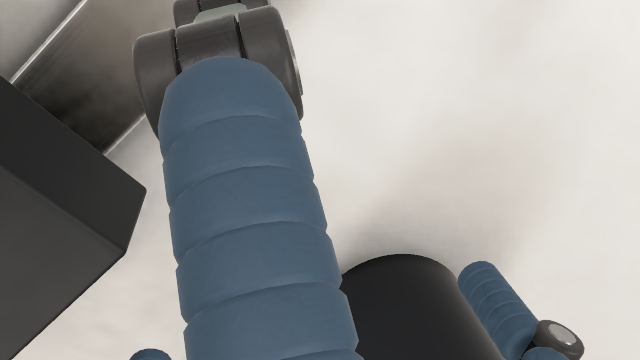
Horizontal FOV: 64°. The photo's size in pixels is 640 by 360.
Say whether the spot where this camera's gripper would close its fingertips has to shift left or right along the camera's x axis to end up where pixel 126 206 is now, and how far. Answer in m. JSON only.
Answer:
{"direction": "left", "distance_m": 0.059}

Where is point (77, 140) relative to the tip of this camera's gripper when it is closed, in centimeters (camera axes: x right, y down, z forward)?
(-7.8, -3.4, 0.8)

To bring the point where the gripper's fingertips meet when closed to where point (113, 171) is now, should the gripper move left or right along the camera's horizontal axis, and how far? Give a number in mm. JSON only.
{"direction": "left", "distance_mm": 67}

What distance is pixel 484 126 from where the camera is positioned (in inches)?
9.92

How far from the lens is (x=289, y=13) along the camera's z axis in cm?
21.5

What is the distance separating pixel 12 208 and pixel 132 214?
0.125ft

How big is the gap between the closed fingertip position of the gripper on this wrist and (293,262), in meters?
0.131

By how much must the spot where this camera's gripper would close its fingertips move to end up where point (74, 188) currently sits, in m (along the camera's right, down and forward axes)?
(-0.069, -0.018, -0.013)

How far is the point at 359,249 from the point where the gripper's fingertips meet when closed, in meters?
0.105

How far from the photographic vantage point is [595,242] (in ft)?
0.970

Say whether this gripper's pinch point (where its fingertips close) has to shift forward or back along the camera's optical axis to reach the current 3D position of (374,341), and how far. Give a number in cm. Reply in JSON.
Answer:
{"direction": "forward", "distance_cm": 5.6}

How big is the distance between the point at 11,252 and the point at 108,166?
0.148 feet

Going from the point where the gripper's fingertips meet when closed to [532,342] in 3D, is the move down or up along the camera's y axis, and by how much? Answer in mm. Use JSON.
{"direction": "down", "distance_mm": 30}

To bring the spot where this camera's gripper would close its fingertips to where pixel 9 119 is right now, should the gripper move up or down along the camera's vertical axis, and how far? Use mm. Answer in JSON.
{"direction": "up", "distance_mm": 39}

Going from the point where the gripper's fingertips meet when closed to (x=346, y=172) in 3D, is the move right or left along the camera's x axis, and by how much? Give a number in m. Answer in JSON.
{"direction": "right", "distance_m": 0.022}

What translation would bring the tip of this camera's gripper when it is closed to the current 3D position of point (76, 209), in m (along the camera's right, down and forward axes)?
(-0.065, -0.011, -0.019)

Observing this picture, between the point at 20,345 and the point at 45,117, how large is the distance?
0.077 m

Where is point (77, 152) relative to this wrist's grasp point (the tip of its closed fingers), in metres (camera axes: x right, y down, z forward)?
(-0.075, -0.030, 0.003)

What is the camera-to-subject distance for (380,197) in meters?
0.261

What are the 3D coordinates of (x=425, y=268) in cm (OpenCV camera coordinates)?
(5.6, 4.7, 27.0)
